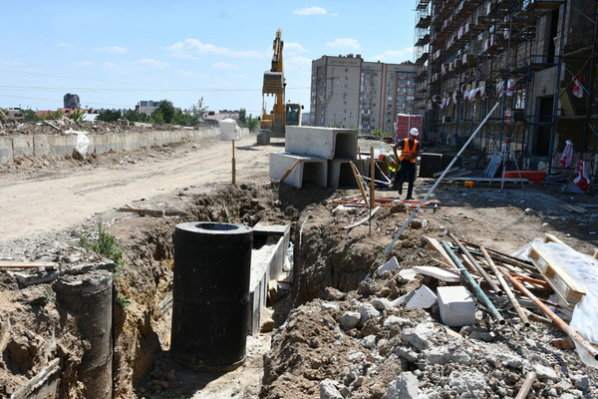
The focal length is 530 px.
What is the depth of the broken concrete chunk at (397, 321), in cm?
519.1
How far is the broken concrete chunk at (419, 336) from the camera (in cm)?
457.8
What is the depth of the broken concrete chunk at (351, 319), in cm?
571.5
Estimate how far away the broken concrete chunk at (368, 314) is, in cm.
567.6
